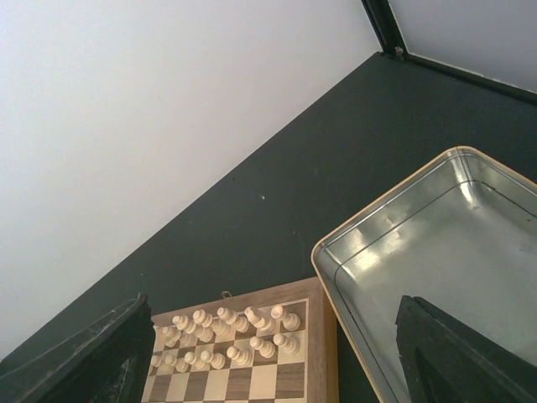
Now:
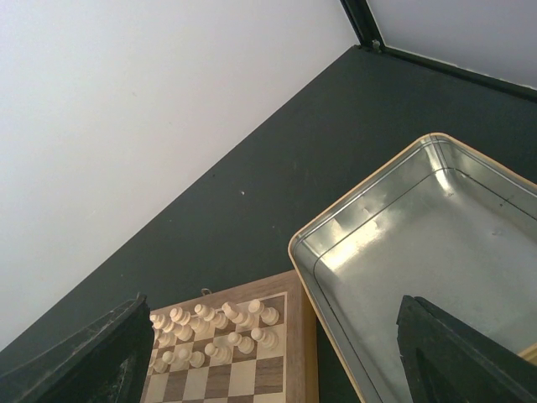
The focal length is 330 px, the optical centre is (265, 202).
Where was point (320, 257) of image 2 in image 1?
[341, 265]
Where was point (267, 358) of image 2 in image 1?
[288, 364]
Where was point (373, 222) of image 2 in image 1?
[396, 232]
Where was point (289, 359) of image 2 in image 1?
[310, 365]
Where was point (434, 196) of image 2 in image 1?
[458, 209]
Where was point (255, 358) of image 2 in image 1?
[276, 362]
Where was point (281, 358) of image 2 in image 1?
[302, 363]
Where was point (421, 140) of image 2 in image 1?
[448, 153]
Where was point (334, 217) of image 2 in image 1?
[357, 226]
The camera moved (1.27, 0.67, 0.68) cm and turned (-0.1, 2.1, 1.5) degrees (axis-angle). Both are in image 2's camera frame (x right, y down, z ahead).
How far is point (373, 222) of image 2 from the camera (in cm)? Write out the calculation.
Same point in image 1: (396, 232)
Lens distortion: small
Without the rotation = (396, 232) rotated by (0.1, -2.1, -1.5) degrees = (383, 228)
Disparity in x = 383 - 373 = 10 px
Pixels from centre = 383 - 265 = 118 px
Depth = (focal length * move right - pixels from centre * move ahead) / disparity = (330 * 1.27 - 118 * 0.68) / 10 = (419.1 - 80.24) / 10 = 338.86 / 10 = 33.9 cm
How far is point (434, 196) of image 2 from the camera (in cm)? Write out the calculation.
Same point in image 1: (458, 209)
Lens distortion: small
Without the rotation = (458, 209) rotated by (0.1, -2.1, -1.5) degrees = (442, 203)
Disparity in x = 442 - 434 = 8 px, too small to triangulate
Depth by eye ≈ 32.7 cm
